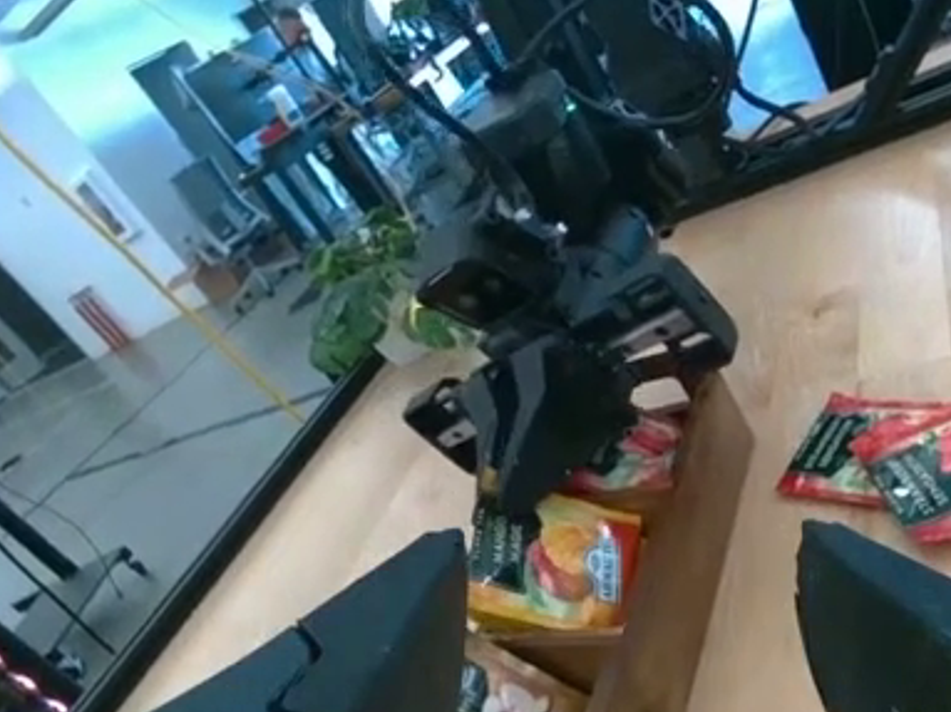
Determine the lateral and vertical displacement of the end effector required to align it with the orange sachet seen at (549,574) in the gripper frame. -> Left 0.4 inches, down 4.9 inches
How far forward along the gripper's axis does the orange sachet seen at (549,574) sit relative to the gripper's fingertips? -> 7.7 inches
